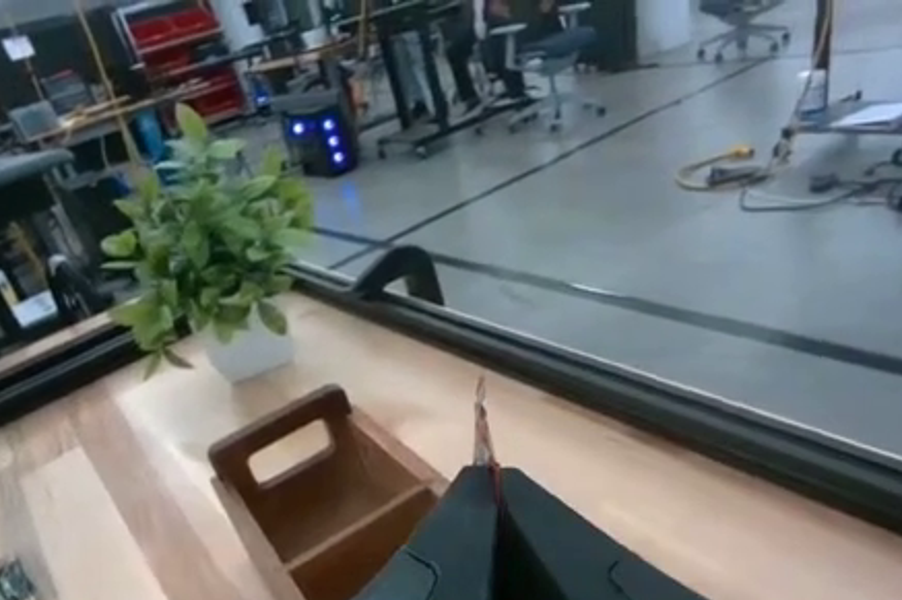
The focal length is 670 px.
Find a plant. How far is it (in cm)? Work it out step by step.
Pixel: (221, 217)
Edge pixels: (151, 361), (250, 173)
Span in the image = √((250 - 151)² + (361 - 173)²) = 212 px
True span ≈ 14.6 cm
Depth = focal length × true span / span in the image = 670 × 14.6 / 212 = 46.1 cm
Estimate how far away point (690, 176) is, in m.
3.117
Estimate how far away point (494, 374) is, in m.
0.427
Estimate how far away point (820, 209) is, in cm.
249.9
